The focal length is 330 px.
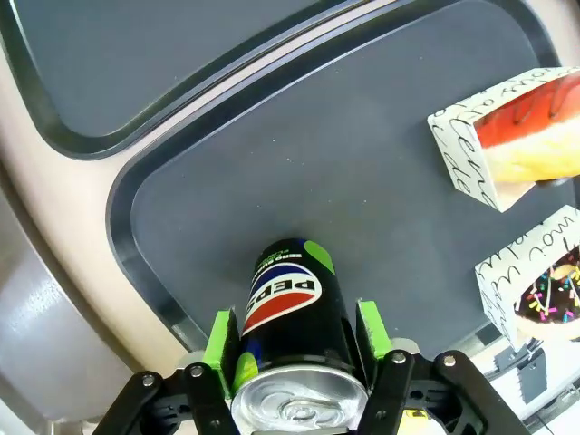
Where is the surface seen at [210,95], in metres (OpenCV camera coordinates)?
(-0.050, -0.081, 0.175)

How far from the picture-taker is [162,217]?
7.89 inches

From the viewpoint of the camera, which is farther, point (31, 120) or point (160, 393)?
point (31, 120)

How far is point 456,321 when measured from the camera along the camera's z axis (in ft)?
0.786

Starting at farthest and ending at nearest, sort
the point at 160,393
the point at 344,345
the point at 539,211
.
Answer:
the point at 539,211
the point at 344,345
the point at 160,393

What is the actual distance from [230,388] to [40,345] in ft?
0.906

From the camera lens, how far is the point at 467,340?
0.810 ft

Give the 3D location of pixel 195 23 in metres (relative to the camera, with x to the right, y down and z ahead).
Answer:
(-0.060, -0.124, 0.159)

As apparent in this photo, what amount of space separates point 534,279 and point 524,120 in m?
0.117

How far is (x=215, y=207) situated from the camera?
200mm

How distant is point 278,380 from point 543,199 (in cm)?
23.8

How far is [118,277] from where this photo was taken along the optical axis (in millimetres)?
217

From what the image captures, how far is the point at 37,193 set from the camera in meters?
0.192

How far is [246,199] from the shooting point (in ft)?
0.652

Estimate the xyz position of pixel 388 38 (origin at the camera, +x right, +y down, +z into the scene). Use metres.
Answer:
(0.055, -0.117, 0.166)

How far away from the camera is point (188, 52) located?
6.50 inches

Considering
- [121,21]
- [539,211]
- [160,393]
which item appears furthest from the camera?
[539,211]

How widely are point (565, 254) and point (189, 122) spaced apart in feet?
0.854

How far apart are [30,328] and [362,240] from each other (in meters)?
0.315

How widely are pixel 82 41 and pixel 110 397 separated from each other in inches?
12.39

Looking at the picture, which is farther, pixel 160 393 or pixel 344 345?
pixel 344 345

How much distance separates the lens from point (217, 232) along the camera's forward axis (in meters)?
0.205

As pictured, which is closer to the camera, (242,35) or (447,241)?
(242,35)
